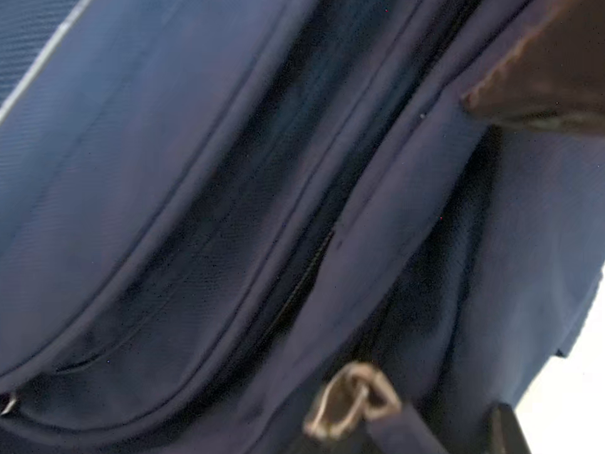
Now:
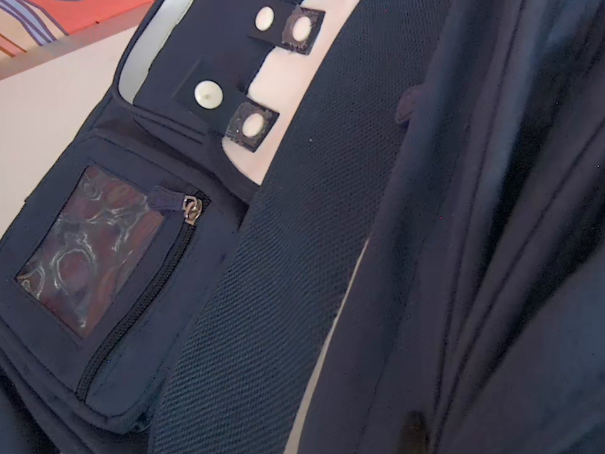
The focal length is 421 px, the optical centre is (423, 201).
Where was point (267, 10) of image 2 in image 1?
out of view
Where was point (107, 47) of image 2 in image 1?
out of view
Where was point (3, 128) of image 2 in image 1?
out of view
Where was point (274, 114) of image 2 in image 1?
out of view
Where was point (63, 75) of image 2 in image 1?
out of view
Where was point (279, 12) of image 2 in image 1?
out of view
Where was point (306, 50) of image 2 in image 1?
out of view
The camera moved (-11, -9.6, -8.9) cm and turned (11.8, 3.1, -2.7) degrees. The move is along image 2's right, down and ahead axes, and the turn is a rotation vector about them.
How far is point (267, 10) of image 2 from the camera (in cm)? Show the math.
Same point in image 1: out of view, so can't triangulate
Estimated depth ≈ 27.6 cm
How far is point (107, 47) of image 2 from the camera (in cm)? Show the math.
Same point in image 1: out of view, so can't triangulate
Estimated depth ≈ 37.4 cm
